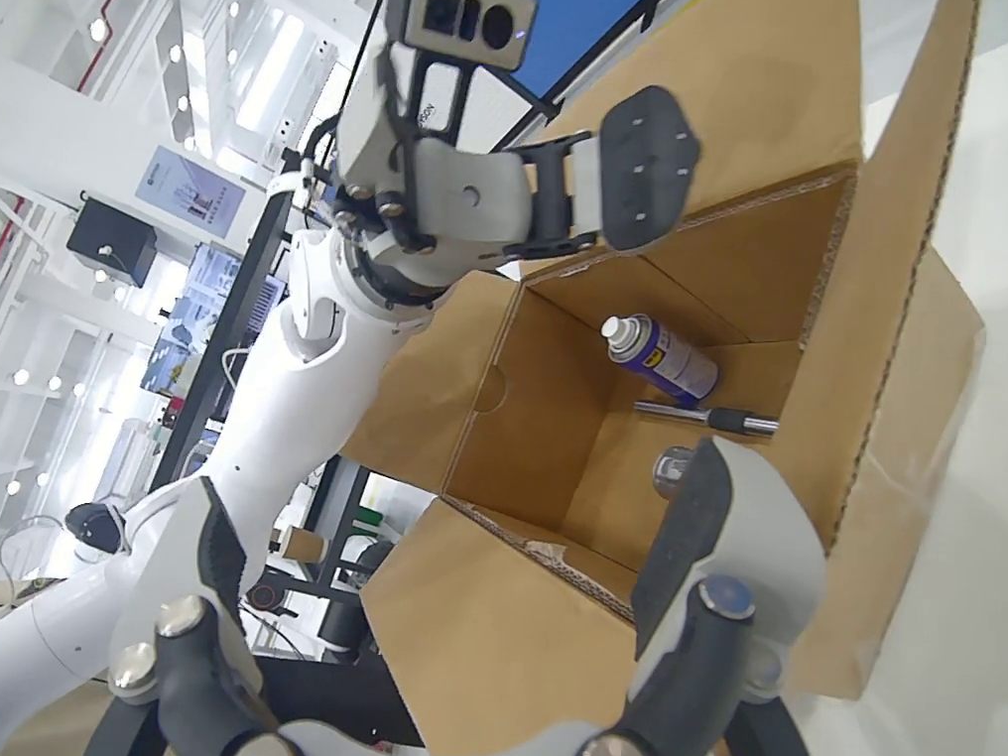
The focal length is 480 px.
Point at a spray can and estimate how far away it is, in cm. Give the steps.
Location: (648, 349)
Endpoints: (644, 377), (672, 333)
Apparent size = √((672 - 644)² + (377 - 333)²) = 52 px
Actual size ≈ 4.3 cm
Depth = focal length · actual size / apparent size = 480 · 4.3 / 52 = 39.7 cm
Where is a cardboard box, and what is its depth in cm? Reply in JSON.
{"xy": [798, 266], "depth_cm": 28.2}
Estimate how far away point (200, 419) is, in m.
0.867
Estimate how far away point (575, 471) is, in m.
0.525
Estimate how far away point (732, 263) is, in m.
0.307
